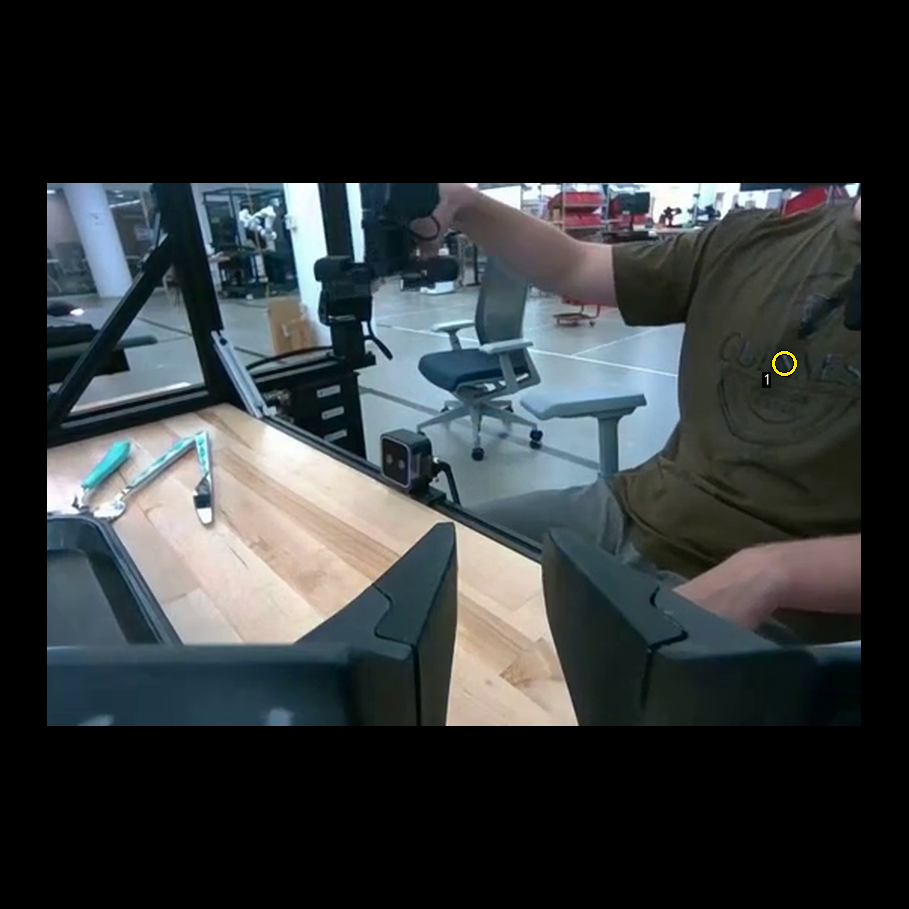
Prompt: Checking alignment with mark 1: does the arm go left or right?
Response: Right!

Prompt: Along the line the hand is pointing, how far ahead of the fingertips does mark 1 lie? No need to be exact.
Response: Estimated 344 mm.

